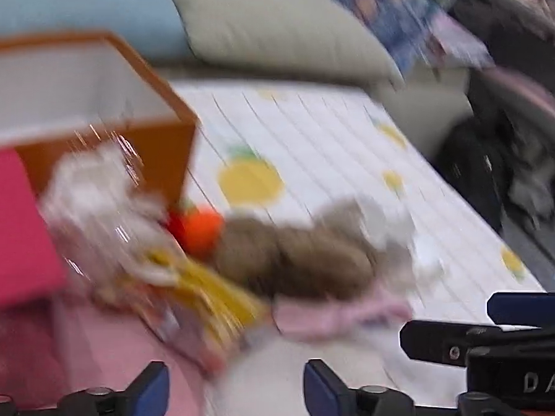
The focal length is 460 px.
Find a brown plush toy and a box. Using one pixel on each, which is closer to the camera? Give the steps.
Brown plush toy: pixel (273, 259), depth ≈ 33.7 cm
Box: pixel (46, 97), depth ≈ 45.5 cm
Comparison: 33.7 < 45.5
Answer: brown plush toy
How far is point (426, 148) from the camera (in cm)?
104.7
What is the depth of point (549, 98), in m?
1.40
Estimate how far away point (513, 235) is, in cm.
140.4
